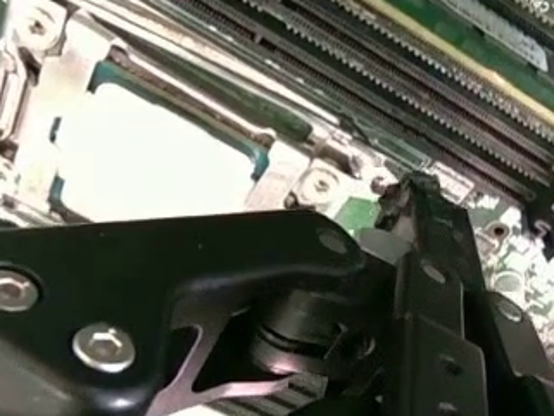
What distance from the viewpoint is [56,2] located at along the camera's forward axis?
0.152 metres

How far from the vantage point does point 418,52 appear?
143 millimetres

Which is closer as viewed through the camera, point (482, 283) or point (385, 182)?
point (482, 283)

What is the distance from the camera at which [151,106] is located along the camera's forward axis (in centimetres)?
15.9

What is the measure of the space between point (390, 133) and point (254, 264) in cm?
6.8

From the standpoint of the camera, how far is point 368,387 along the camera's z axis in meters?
0.092

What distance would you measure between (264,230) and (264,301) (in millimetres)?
11

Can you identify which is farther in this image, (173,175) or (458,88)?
(173,175)

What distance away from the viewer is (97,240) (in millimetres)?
93

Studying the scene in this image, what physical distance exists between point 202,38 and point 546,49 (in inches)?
2.81

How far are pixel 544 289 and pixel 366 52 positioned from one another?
0.081 metres

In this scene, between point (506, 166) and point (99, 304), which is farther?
point (506, 166)

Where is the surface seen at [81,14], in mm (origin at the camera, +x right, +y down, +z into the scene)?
(-40, -40, 155)

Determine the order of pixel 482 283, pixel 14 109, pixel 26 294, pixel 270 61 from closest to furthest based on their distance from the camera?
1. pixel 26 294
2. pixel 482 283
3. pixel 270 61
4. pixel 14 109

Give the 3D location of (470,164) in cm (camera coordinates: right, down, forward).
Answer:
(4.4, -1.0, 15.4)

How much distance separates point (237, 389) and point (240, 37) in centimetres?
7.6

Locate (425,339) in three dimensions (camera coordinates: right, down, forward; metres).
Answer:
(0.021, 0.018, 0.093)

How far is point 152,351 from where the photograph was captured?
80 millimetres

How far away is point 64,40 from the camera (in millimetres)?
158

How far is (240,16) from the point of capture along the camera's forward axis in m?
0.146

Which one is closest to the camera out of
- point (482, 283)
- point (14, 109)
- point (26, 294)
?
point (26, 294)

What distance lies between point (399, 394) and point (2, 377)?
44mm

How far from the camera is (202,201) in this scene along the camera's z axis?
0.174 metres
